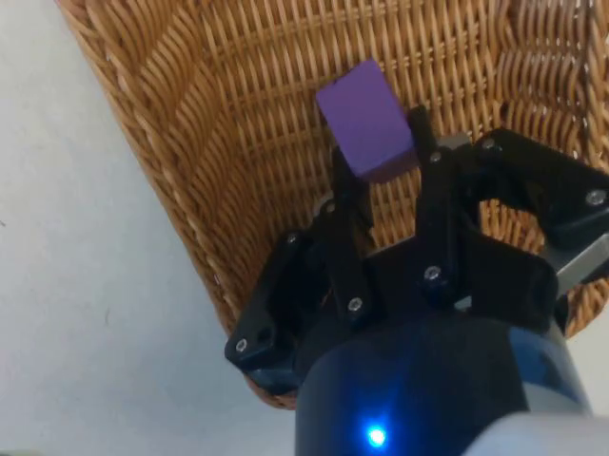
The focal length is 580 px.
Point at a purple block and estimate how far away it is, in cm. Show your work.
Pixel: (364, 114)
Opposite edges: (336, 141), (402, 108)
Size in the image = sqrt((402 - 336)**2 + (141 - 108)**2) = 74 px
Actual size ~ 2.9 cm
Depth = focal length * actual size / size in the image = 580 * 2.9 / 74 = 22.7 cm
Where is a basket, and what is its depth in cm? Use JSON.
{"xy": [210, 83], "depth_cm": 25.9}
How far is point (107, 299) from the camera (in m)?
0.357
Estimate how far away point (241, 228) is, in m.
0.283
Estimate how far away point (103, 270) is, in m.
0.342
